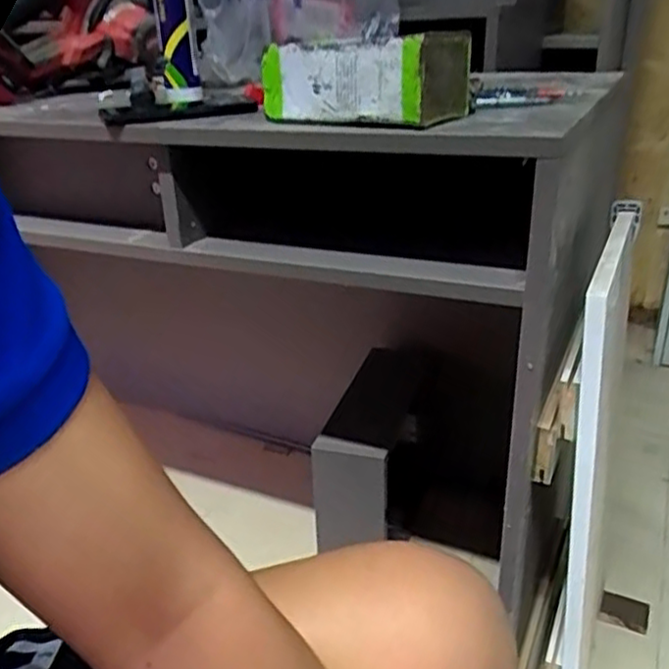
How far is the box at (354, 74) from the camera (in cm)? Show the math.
Edge pixels: (261, 79), (469, 79)
True size ≈ 19.7 cm
Apparent size = 469 - 261 = 208 px
Focal length ≈ 700 px
Distance = focal length · true size / apparent size = 700 · 19.7 / 208 = 66.3 cm
